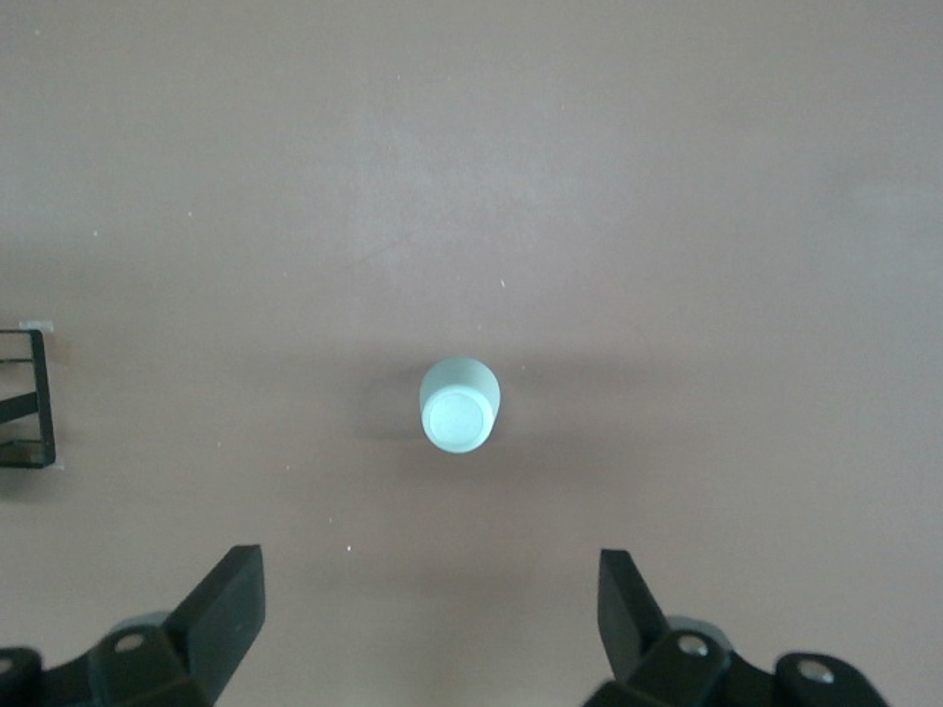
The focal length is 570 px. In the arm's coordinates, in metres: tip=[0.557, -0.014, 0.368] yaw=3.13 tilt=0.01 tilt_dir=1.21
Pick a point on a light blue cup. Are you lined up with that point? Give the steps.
Light blue cup: at (460, 391)
Going straight down, the gripper lands at: (459, 382)
Gap right in the image ≈ 0.001 m
Gap up in the image ≈ -0.005 m
Image right, in the arm's axes = (cos(yaw), sin(yaw)) = (cos(3.13), sin(3.13)) = (-1.000, 0.012)
Image up, in the arm's axes = (-sin(yaw), cos(yaw)) = (-0.012, -1.000)
Move = gap right · image right + gap up · image up = 0.001 · (-1.000, 0.012) + (-0.005) · (-0.012, -1.000) = (-0.001, 0.005) m
Goal = tip + move = (0.557, -0.014) + (-0.001, 0.005) = (0.556, -0.009) m
Distance to move = √((-0.001)² + 0.005²) = 0.005 m
Lined up (within 0.02 m)? 0.005 < 0.02, so yes
